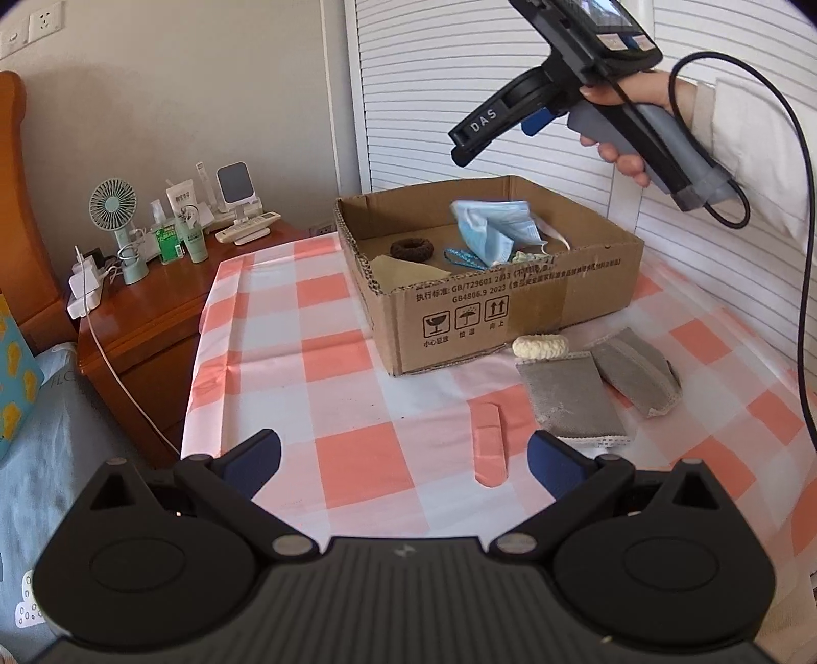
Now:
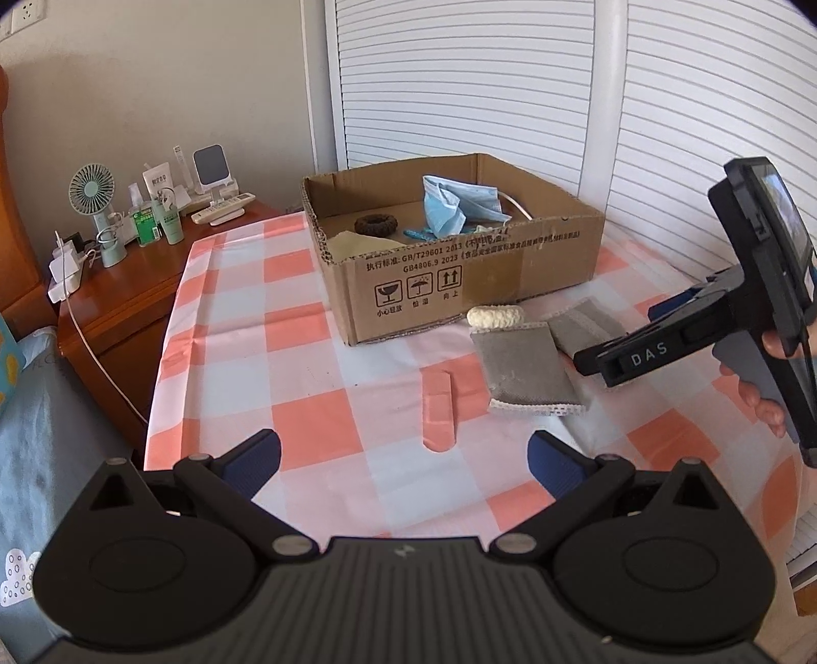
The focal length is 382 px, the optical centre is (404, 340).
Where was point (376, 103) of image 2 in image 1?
[399, 122]
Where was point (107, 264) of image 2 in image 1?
[129, 282]
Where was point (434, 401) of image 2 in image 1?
[483, 434]
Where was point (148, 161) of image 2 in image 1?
[170, 178]
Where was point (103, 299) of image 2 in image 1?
[124, 316]
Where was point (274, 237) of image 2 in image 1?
[305, 260]
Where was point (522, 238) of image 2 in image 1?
[567, 267]
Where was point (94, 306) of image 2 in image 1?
[115, 323]
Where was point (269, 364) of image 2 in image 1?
[309, 395]
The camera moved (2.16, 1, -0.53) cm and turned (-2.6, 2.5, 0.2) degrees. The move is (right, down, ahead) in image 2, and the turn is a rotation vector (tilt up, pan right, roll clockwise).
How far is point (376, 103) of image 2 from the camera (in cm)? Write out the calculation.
Match in image 1: (399, 122)
Lens distortion: too large to triangulate
Depth ≈ 78.9 cm
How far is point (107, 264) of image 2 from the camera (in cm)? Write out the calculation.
Match in image 1: (129, 282)
Lens distortion: too large to triangulate
Depth ≈ 55.8 cm
